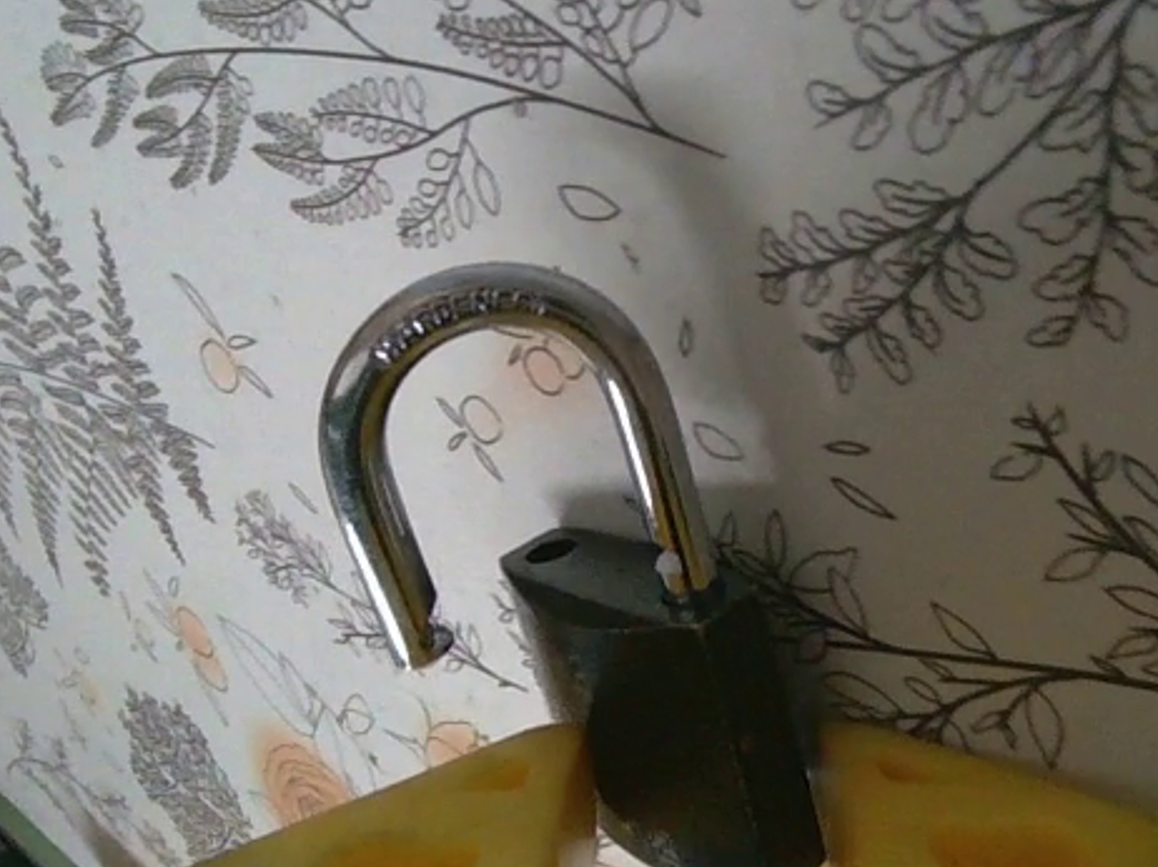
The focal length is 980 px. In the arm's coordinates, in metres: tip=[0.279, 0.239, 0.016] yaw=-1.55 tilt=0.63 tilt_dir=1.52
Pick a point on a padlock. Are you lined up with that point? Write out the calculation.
Padlock: pixel (652, 647)
Where the gripper would land if it went straight down: (709, 770)
Gap right in the image ≈ -0.001 m
Gap up in the image ≈ 0.019 m
Image right, in the arm's axes = (cos(yaw), sin(yaw)) = (cos(-1.55), sin(-1.55)) = (0.021, -1.000)
Image up, in the arm's axes = (-sin(yaw), cos(yaw)) = (1.000, 0.021)
Move = gap right × image right + gap up × image up = -0.001 × (0.021, -1.000) + 0.019 × (1.000, 0.021) = (0.019, 0.001) m
New position = tip + move = (0.279, 0.239) + (0.019, 0.001) = (0.298, 0.240) m
Length of the move = √(0.019² + 0.001²) = 0.019 m
Lined up (within 0.02 m)? 0.019 < 0.02, so yes
